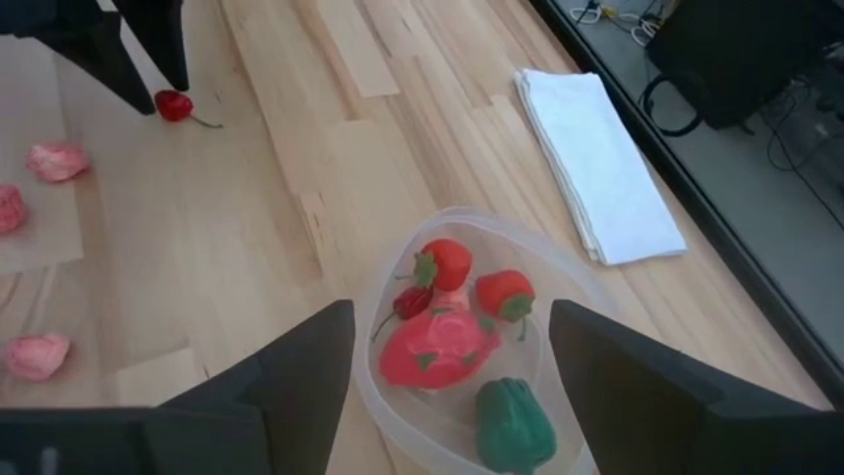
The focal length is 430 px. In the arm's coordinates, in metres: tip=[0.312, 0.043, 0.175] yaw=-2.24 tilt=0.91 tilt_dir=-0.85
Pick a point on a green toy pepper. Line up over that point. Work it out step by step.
Green toy pepper: pixel (517, 437)
Spot straight below the gripper: (365, 413)
Offset right in the picture ≈ 0.082 m
Offset up in the picture ≈ -0.014 m
Picture right, in the arm's axes = (cos(yaw), sin(yaw)) = (cos(-2.24), sin(-2.24)) = (-0.620, -0.784)
Picture up, in the arm's axes = (-sin(yaw), cos(yaw)) = (0.784, -0.620)
Move = offset right × picture right + offset up × picture up = 0.082 × (-0.620, -0.784) + (-0.014) × (0.784, -0.620) = (-0.062, -0.056) m
New position = tip + move = (0.312, 0.043) + (-0.062, -0.056) = (0.250, -0.013) m
Distance to move = √((-0.062)² + (-0.056)²) = 0.084 m
Lined up to begin with (within 0.02 m)? 0.084 ≥ 0.02, so no
